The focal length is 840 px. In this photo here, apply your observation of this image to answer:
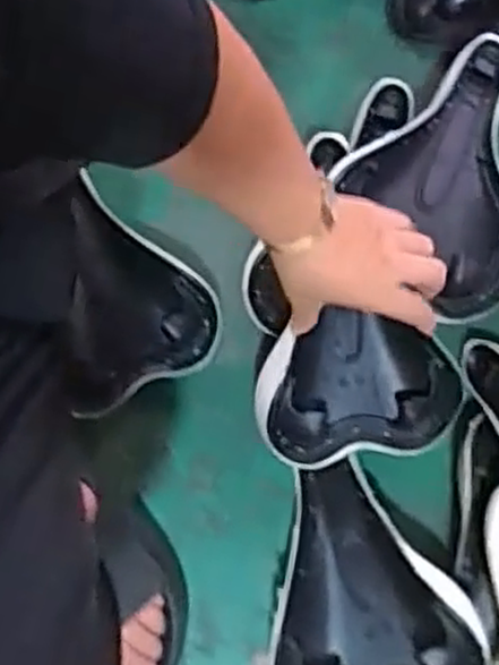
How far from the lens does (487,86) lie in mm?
724

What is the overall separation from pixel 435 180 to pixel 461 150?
0.042 metres

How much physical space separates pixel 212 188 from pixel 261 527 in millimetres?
391

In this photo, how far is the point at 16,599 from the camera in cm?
37.1

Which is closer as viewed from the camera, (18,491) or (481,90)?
(18,491)

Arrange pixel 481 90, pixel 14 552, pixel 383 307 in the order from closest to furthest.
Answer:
pixel 14 552
pixel 383 307
pixel 481 90

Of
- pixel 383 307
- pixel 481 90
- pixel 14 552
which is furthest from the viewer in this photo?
pixel 481 90

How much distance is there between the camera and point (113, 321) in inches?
29.01

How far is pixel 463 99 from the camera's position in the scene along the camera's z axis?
0.721 metres

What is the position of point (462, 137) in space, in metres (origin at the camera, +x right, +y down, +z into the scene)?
(0.183, -0.168, 0.713)

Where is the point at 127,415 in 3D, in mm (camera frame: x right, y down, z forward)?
(-109, 70, 772)

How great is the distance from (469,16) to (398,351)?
1.141 feet

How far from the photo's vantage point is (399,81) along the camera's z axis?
0.784 metres

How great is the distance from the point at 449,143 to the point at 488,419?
233mm

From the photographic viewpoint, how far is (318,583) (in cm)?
72.8

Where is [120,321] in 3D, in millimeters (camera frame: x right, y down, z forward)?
(-112, -12, 737)

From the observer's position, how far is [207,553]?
30.03 inches

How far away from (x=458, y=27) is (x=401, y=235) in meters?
0.321

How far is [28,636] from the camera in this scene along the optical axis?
36.8 cm

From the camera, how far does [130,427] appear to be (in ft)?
2.531

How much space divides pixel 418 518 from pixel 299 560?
0.376 ft
